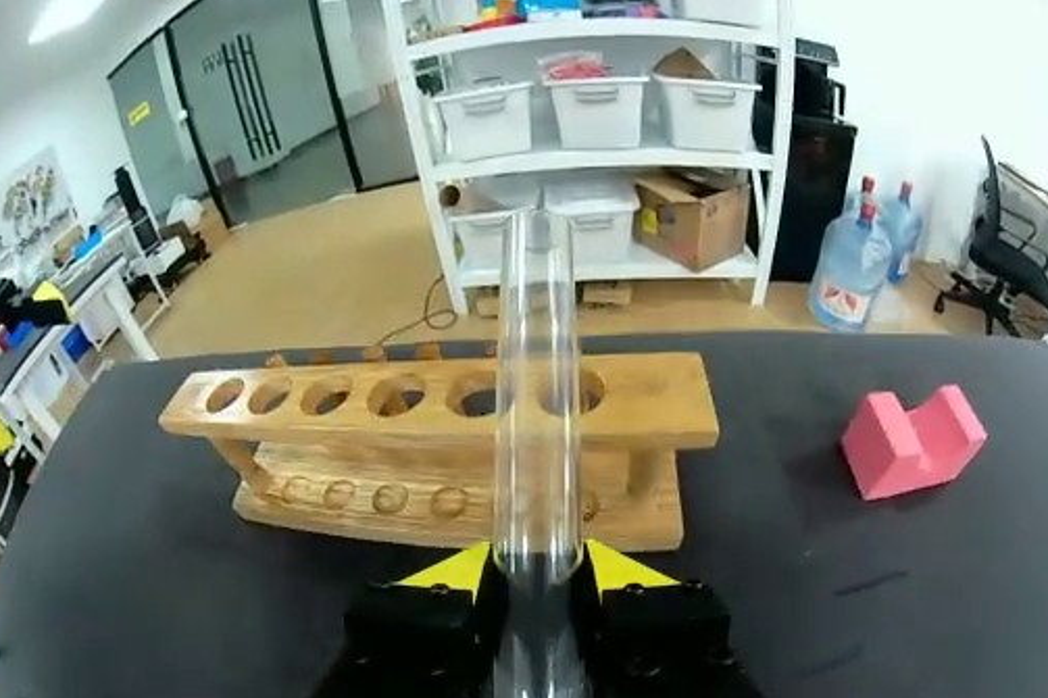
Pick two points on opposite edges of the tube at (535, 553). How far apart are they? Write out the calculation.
Actual size ≈ 2.0 cm
Endpoints: (494, 553), (580, 553)
Size in pixels = 580 − 494 = 86 px
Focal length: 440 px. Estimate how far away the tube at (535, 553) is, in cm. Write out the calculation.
Distance from the camera = focal length × actual size / size in pixels = 440 × 2.0 / 86 = 10.2 cm
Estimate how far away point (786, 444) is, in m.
0.21
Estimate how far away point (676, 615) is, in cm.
6.9
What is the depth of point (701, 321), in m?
1.48
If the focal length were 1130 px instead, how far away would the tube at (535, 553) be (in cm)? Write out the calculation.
Distance from the camera = focal length × actual size / size in pixels = 1130 × 2.0 / 86 = 26.3 cm
